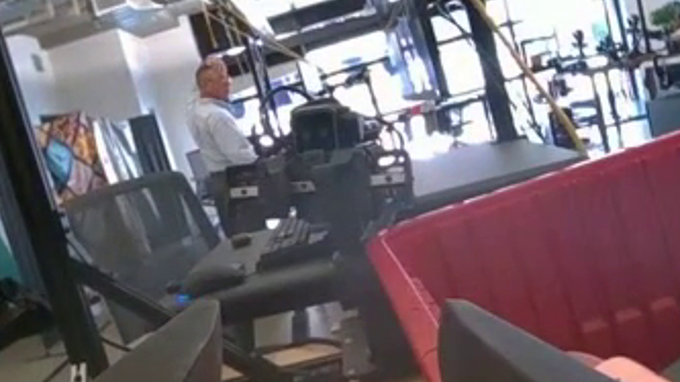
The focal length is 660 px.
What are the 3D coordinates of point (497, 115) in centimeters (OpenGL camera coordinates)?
(35.1, 17.0, -154.7)

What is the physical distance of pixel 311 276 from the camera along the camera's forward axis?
0.882 meters

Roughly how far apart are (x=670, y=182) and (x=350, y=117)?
0.295m

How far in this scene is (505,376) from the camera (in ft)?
0.276

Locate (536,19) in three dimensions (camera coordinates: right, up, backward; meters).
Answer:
(1.591, 1.404, -5.647)

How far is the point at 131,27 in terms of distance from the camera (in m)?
5.059

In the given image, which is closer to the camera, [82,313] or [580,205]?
[580,205]

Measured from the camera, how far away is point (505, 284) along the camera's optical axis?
0.608m

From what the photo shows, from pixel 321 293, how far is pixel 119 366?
813 mm

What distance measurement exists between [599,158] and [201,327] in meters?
0.576

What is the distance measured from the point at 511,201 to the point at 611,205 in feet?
0.290

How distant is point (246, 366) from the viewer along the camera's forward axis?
2.621 ft

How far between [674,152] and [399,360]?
373 millimetres

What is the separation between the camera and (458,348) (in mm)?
101

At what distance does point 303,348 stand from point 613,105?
497.2 cm

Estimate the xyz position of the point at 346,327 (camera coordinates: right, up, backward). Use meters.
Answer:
(0.006, -0.178, -0.860)

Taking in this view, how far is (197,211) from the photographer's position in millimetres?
2077

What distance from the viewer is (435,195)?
109.3 cm

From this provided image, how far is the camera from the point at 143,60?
507.8 cm
